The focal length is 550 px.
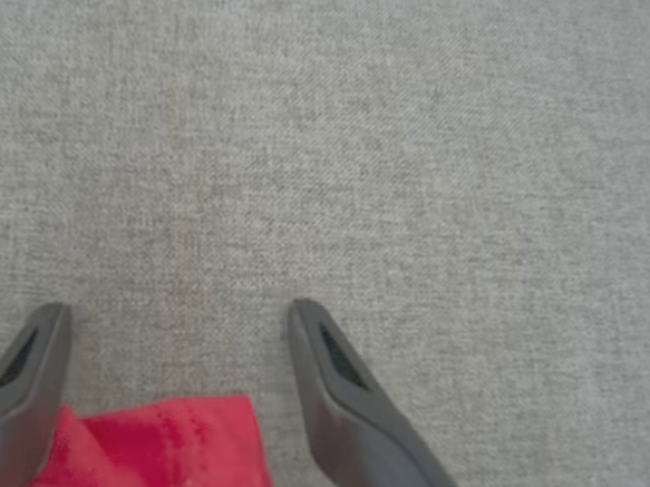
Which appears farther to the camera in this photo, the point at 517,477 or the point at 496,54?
the point at 496,54

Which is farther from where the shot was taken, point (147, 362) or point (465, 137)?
point (465, 137)

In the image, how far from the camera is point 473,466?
0.110 metres

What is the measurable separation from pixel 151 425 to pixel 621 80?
0.146 m

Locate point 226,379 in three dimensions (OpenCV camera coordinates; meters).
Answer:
(-0.018, 0.025, 0.097)

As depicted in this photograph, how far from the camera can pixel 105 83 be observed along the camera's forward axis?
0.108 metres

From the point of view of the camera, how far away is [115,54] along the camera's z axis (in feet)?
0.365

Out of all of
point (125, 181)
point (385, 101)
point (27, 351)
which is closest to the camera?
point (27, 351)

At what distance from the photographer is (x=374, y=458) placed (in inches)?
2.95

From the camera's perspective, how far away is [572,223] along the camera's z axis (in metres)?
0.139

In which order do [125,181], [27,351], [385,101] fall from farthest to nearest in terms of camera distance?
[385,101]
[125,181]
[27,351]

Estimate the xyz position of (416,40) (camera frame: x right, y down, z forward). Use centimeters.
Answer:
(2.0, -4.7, 14.1)

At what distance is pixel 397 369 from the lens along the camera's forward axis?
111 millimetres

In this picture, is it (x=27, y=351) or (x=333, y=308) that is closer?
(x=27, y=351)

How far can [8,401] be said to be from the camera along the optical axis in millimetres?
70

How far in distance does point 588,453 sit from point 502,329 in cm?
3.1

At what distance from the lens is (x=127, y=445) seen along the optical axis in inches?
3.31

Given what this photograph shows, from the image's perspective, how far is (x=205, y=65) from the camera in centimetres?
11.8

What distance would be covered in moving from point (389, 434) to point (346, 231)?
1.92 inches

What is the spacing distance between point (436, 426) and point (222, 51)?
90mm

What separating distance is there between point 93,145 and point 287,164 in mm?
40

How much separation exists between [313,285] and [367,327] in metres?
0.013

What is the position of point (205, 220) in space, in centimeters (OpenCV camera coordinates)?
(-2.3, -0.5, 10.6)
